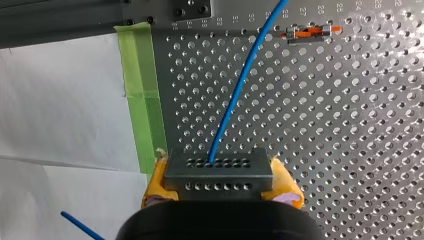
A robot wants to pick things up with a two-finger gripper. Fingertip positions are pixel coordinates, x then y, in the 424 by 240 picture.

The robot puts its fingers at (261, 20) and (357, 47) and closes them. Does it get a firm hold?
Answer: Yes

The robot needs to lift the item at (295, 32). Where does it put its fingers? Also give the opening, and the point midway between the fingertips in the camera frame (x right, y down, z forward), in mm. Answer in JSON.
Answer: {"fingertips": [[308, 12], [308, 51]], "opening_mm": 29, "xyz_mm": [75, -75, 237]}

